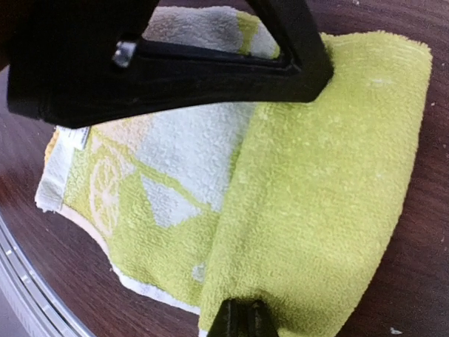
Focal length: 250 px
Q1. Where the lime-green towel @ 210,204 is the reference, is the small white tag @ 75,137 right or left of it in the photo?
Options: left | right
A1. left

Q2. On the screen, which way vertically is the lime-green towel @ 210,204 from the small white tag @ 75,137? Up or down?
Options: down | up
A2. down

